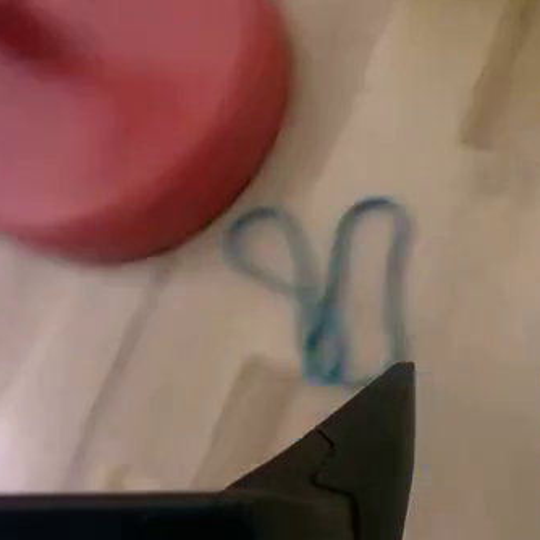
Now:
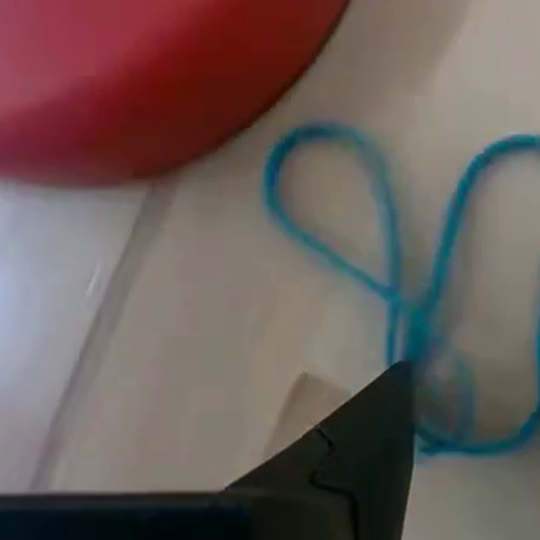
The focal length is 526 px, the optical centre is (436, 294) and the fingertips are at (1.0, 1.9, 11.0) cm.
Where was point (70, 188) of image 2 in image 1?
[113, 262]
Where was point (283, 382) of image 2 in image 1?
[237, 362]
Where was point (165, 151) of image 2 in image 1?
[172, 232]
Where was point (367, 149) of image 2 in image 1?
[285, 218]
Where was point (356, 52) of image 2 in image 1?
[279, 167]
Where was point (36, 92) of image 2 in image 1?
[102, 198]
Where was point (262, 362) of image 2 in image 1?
[225, 352]
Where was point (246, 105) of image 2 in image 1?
[214, 200]
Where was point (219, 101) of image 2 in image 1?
[198, 197]
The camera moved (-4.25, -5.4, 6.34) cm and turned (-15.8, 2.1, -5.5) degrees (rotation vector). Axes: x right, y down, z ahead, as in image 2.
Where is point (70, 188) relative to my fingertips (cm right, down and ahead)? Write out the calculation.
In image 1: (113, 262)
Lens distortion: small
Without the rotation = (113, 262) rotated by (15.8, -2.1, 5.5) degrees = (75, 72)
Shift in y = 72 − 188 = -116 px
Pixels from centre = 72 − 294 = -222 px
Depth = (focal length × move down − pixels from centre × move ahead) ÷ shift = (526 × (-5.4) − (-222) × 6.34) ÷ (-116) = (-2840.4 − (-1407.48)) ÷ (-116) = -1432.92 ÷ (-116) = 12.4 cm
Right of the camera = (x − centre x) × depth ÷ focal length = (70 − 436) × 12.4 ÷ 526 = -8.6 cm
Down from the camera = (y − centre y) × depth ÷ focal length = (188 − 294) × 12.4 ÷ 526 = -2.5 cm
From the fingertips = (right, down, depth) − fingertips = (-8.6, -2.5, 12.4) − (1.0, 1.9, 11.0) = (-9.6, -4.4, 1.4) cm
Would closing now pinch that exact spot? no
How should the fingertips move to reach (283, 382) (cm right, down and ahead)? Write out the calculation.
In image 1: (237, 362)
Lens distortion: small
Without the rotation = (237, 362) rotated by (15.8, -2.1, 5.5) degrees = (214, 195)
Shift in y = 195 − 382 = -187 px
Pixels from centre = 195 − 294 = -99 px
Depth = (focal length × move down − pixels from centre × move ahead) ÷ shift = (526 × (-5.4) − (-99) × 6.34) ÷ (-187) = (-2840.4 − (-627.66)) ÷ (-187) = -2212.74 ÷ (-187) = 11.8 cm
Right of the camera = (x − centre x) × depth ÷ focal length = (283 − 436) × 11.8 ÷ 526 = -3.4 cm
Down from the camera = (y − centre y) × depth ÷ focal length = (382 − 294) × 11.8 ÷ 526 = 2.0 cm
From the fingertips = (right, down, depth) − fingertips = (-3.4, 2.0, 11.8) − (1.0, 1.9, 11.0) = (-4.4, 0.1, 0.8) cm
Would closing now pinch that exact spot? maybe
